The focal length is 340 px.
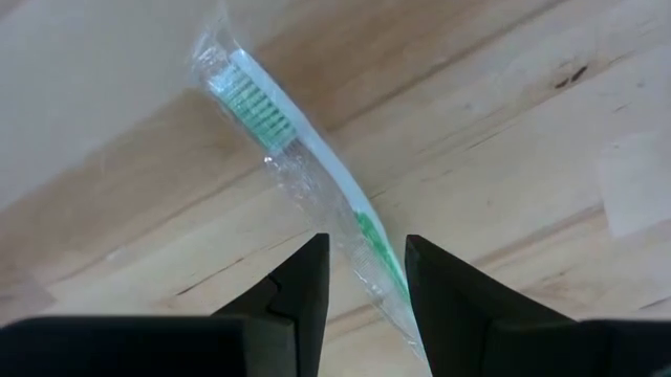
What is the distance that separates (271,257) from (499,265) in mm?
95

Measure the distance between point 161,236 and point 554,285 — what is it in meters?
0.166

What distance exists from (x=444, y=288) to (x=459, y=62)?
72 mm

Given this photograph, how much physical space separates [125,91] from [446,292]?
0.371 ft

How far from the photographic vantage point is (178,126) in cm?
11.5

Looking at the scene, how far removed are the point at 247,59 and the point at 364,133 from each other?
0.044 meters

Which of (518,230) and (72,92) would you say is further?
(518,230)

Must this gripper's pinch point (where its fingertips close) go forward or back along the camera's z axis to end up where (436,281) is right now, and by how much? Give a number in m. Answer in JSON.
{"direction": "back", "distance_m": 0.032}

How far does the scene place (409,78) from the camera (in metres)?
0.109

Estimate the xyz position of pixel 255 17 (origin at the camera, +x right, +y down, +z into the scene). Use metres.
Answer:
(-0.024, -0.052, 0.101)

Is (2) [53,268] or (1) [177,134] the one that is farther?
(2) [53,268]

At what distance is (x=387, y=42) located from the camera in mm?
104

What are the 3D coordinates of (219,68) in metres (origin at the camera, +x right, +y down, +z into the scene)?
(-0.037, -0.038, 0.107)

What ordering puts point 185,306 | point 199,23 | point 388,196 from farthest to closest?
point 185,306, point 388,196, point 199,23

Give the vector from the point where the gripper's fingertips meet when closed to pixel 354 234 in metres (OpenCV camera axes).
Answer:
(-0.003, -0.001, 0.024)

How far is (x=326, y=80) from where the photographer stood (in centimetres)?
10.9

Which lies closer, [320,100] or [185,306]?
[320,100]

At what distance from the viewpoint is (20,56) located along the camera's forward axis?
105mm

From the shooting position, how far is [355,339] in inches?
6.25

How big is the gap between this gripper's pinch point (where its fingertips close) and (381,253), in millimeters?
29

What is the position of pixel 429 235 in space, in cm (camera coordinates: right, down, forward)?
(3.7, 1.8, 13.4)

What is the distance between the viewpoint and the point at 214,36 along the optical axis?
10.3 centimetres

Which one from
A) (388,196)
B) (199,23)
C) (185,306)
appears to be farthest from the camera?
(185,306)

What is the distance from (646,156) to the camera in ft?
0.399

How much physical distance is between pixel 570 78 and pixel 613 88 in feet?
0.052

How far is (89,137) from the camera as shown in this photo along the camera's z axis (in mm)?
116

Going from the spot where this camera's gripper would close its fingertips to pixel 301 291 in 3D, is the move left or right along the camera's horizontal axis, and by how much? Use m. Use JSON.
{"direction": "left", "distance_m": 0.017}
